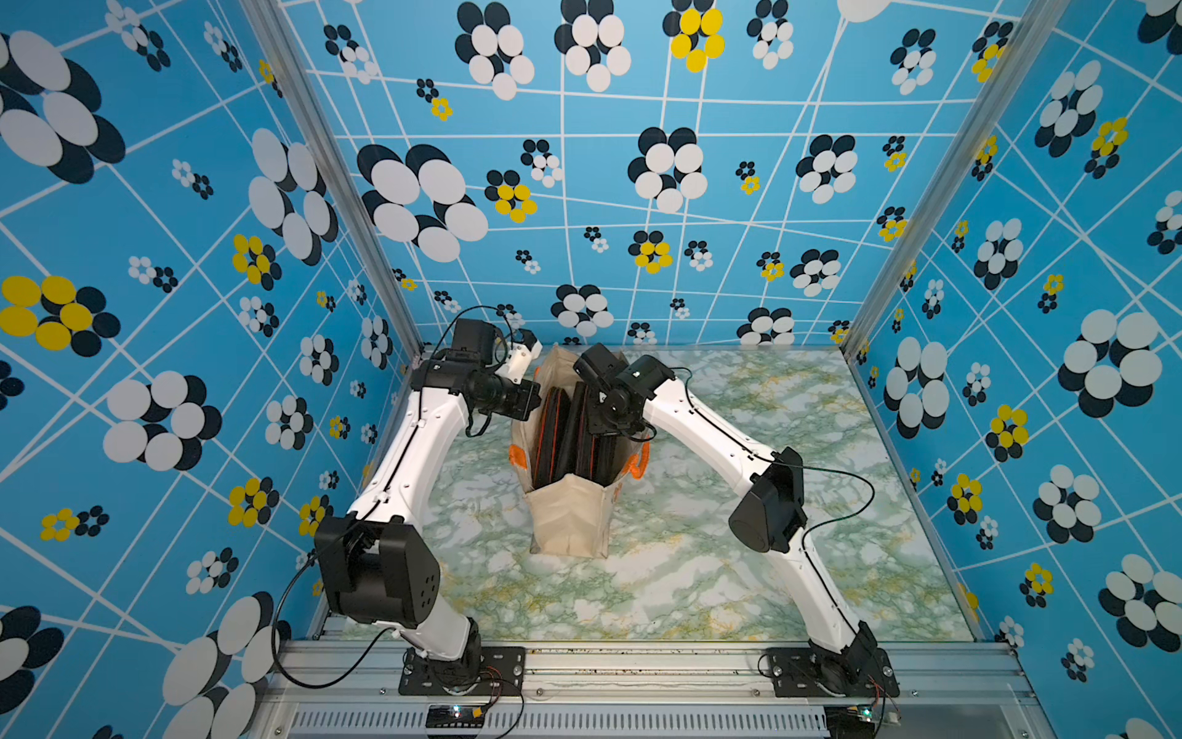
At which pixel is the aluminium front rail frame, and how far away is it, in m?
(349, 689), 0.737 m
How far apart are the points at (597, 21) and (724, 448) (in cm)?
70.1
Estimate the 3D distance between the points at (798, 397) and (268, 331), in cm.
110.4
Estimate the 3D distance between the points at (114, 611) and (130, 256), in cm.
40.7
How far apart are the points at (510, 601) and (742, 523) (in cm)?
47.4
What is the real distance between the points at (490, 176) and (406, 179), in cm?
17.0
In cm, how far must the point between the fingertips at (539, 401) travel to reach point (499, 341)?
18.3
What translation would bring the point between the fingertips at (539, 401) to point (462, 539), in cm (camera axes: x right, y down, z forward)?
-16.4, 27.6, 6.5
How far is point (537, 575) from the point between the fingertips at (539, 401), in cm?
33.0
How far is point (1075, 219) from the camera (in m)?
0.670
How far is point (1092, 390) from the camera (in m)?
0.650
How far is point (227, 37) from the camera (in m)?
0.652
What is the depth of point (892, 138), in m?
0.854
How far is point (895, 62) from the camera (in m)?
0.766
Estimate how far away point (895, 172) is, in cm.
90.1
